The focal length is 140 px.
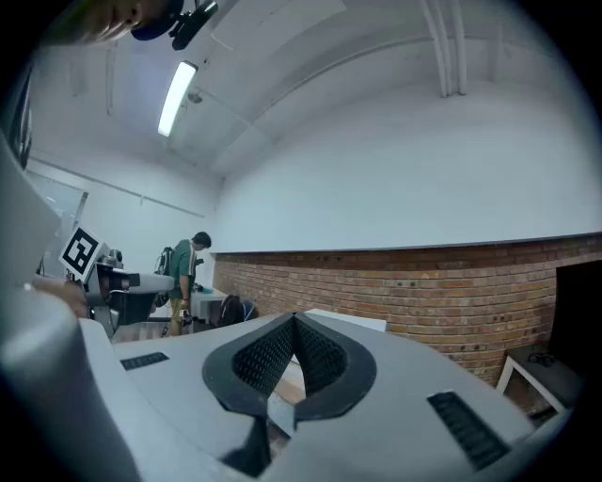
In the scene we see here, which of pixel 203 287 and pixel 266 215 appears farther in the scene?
pixel 203 287

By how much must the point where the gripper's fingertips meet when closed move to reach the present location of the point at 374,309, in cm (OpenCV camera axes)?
(54.4, 43.9, 77.5)

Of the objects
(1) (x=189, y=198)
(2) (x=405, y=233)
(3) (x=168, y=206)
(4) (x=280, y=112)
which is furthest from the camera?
(1) (x=189, y=198)

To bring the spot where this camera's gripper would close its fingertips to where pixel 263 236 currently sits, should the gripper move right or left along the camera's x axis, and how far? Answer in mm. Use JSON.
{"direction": "left", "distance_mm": 397}

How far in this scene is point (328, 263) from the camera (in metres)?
1.20

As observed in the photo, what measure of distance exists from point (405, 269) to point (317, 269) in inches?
27.82

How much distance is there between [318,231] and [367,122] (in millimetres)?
1204

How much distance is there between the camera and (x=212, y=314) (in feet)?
7.75

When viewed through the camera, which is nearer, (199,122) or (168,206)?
(199,122)

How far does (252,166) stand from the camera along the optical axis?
2.28 metres

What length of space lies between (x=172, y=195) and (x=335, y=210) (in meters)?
2.95

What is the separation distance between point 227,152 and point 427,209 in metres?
3.02

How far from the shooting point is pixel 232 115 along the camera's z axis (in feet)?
5.04

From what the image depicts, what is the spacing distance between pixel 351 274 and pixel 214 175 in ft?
11.30

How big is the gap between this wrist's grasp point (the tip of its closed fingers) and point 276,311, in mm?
1509

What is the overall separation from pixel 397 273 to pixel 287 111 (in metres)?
2.21

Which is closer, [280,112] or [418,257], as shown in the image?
[418,257]

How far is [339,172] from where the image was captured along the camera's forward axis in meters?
1.17

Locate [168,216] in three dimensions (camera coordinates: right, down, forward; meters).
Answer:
(-2.398, -0.439, 2.056)

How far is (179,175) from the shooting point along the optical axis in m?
2.21

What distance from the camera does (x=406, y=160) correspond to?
32.76 inches

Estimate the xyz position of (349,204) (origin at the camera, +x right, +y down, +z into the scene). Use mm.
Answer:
(391, -274, 1054)

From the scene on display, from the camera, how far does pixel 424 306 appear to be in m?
0.69

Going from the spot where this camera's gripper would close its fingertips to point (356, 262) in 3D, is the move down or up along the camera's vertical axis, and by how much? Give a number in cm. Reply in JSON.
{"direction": "down", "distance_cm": 12.1}

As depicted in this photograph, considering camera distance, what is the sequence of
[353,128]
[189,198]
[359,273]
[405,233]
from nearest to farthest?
[405,233], [359,273], [353,128], [189,198]

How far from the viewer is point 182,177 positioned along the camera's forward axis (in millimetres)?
2273

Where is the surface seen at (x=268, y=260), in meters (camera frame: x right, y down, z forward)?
(-0.368, 0.245, 1.673)
